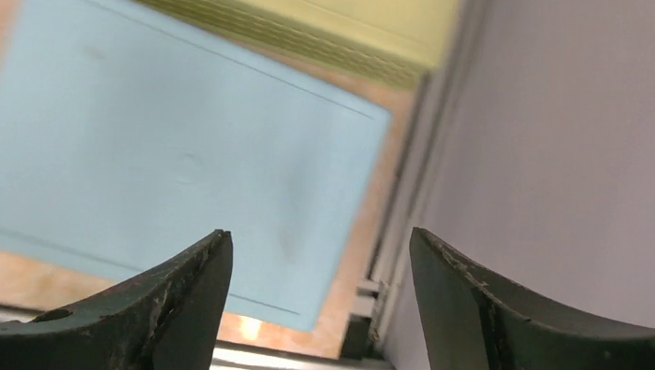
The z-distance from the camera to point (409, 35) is 32 cm.
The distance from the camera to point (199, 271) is 11 cm.
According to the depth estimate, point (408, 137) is 42 cm from the camera.
